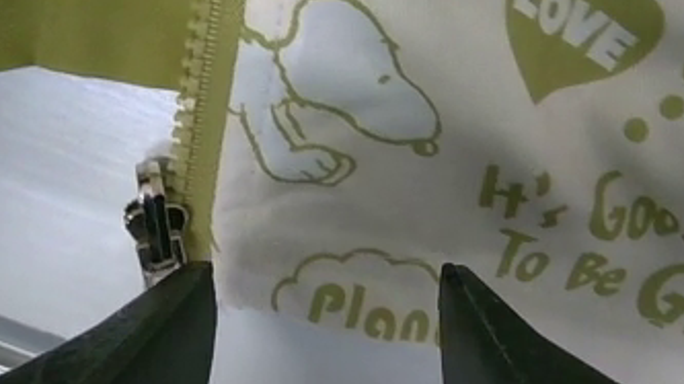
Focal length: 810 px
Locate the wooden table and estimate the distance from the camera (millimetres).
not found
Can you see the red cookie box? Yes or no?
no
The zipper slider located at (155, 224) - right of the hand or not? Yes or no?
no
